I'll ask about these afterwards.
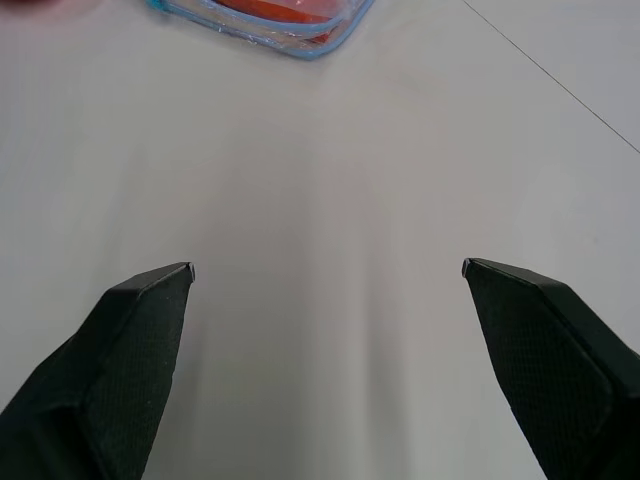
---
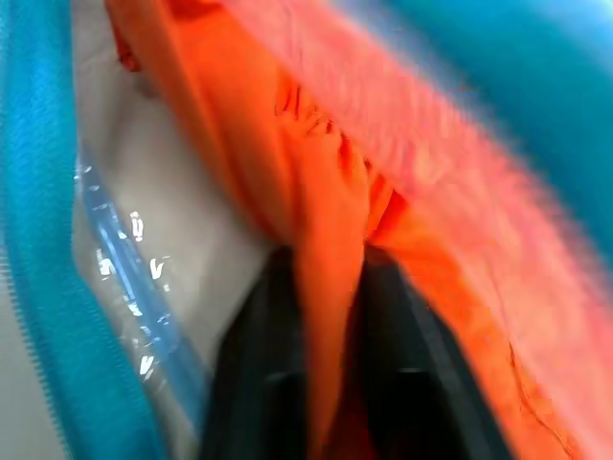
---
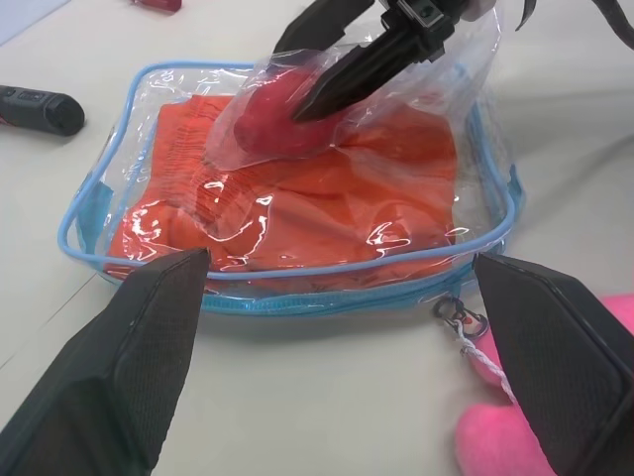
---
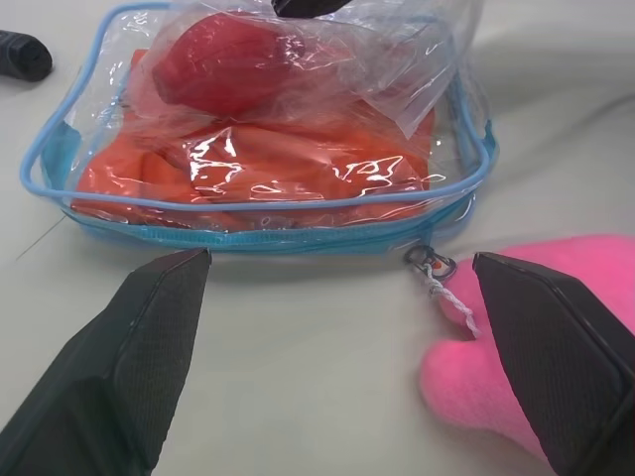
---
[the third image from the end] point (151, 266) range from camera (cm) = 9
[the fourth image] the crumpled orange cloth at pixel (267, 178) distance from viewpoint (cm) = 20
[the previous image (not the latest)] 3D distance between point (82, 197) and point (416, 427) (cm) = 22
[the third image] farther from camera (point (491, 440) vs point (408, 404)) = point (408, 404)
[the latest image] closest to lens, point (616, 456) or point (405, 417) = point (616, 456)
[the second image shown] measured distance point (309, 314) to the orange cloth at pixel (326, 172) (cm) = 3
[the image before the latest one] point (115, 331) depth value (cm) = 6
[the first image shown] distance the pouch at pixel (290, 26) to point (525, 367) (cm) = 25
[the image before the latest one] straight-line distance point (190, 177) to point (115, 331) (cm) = 18
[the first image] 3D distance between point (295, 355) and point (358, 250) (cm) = 6
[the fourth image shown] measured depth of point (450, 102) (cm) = 23
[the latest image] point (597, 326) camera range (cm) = 6
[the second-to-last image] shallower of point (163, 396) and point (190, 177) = point (163, 396)
